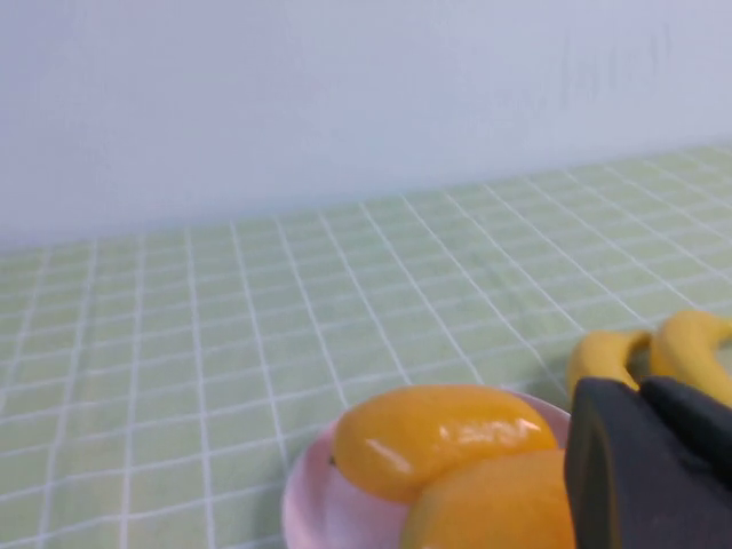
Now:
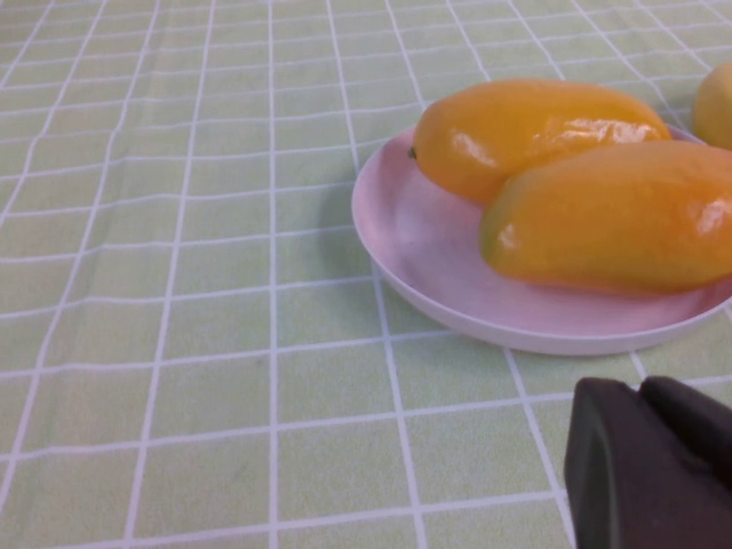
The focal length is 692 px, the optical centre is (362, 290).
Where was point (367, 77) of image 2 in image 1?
[287, 358]
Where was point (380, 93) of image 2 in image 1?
[300, 375]
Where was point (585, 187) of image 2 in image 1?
[482, 508]
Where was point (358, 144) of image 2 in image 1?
[285, 436]
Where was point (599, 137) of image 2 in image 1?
[490, 441]
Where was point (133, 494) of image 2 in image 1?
out of view
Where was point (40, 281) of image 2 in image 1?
out of view
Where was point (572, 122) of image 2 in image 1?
[465, 428]
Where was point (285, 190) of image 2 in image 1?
[220, 497]
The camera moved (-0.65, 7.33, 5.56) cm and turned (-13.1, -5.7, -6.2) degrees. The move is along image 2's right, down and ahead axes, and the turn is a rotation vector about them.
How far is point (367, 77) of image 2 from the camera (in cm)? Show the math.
Same point in image 1: (287, 358)
Lens distortion: small
Without the rotation = (287, 358) rotated by (13.1, 5.7, 6.2) degrees = (358, 195)
Disparity in y = 195 - 77 = 118 px
Pixels from centre = 195 - 290 = -95 px
Depth = (focal length * move down - pixels from centre * move ahead) / disparity = (692 * 7.33 - (-95) * 5.56) / 118 = (5072.36 - (-528.2)) / 118 = 5600.56 / 118 = 47.5 cm
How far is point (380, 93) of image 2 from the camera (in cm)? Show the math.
Same point in image 1: (300, 375)
Lens distortion: small
Without the rotation = (300, 375) rotated by (13.1, 5.7, 6.2) degrees = (369, 213)
Disparity in y = 213 - 93 = 120 px
Pixels from centre = 213 - 290 = -77 px
Depth = (focal length * move down - pixels from centre * move ahead) / disparity = (692 * 7.33 - (-77) * 5.56) / 120 = (5072.36 - (-428.12)) / 120 = 5500.48 / 120 = 45.8 cm
